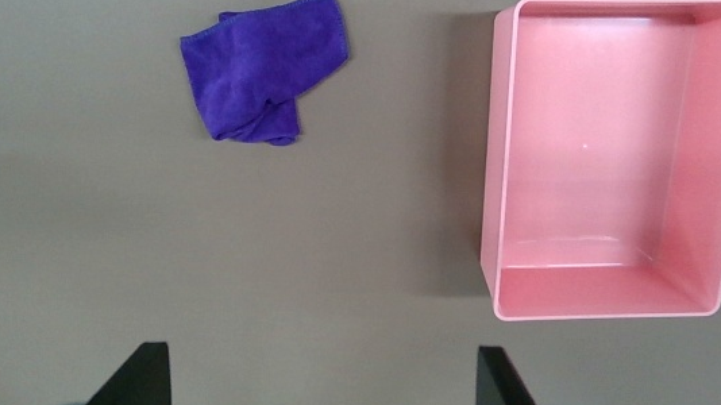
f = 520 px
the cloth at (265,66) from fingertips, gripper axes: 8.9 centimeters to the left, then 11.9 centimeters up, then 40.0 centimeters forward.
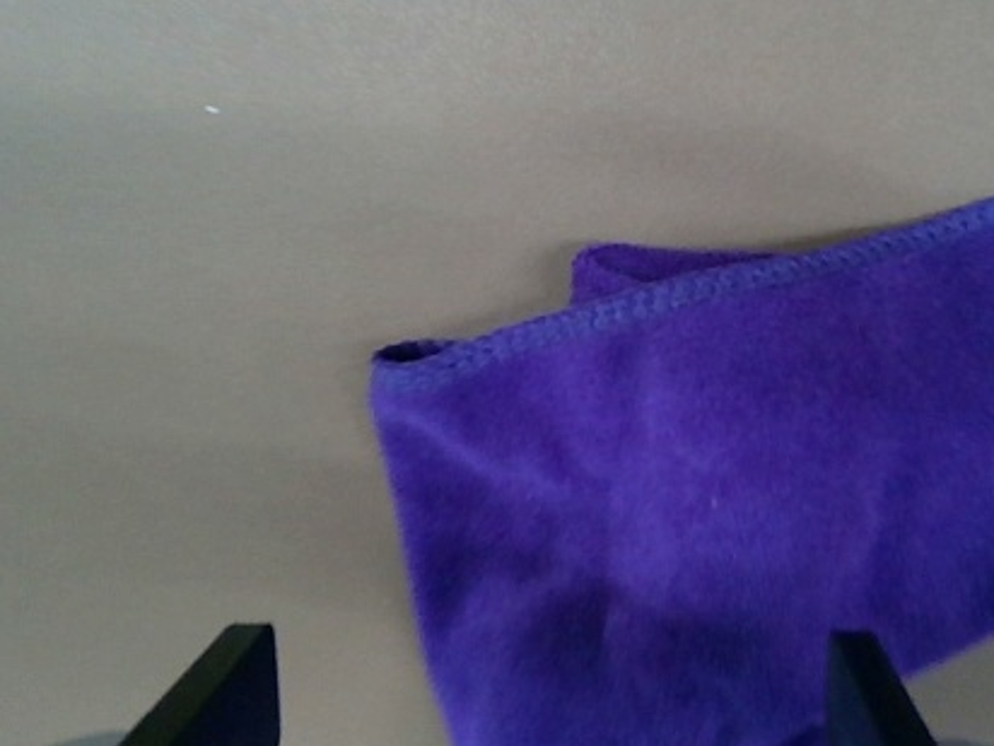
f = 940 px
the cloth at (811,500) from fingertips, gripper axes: 4.8 centimeters to the right, then 1.9 centimeters up, then 2.3 centimeters forward.
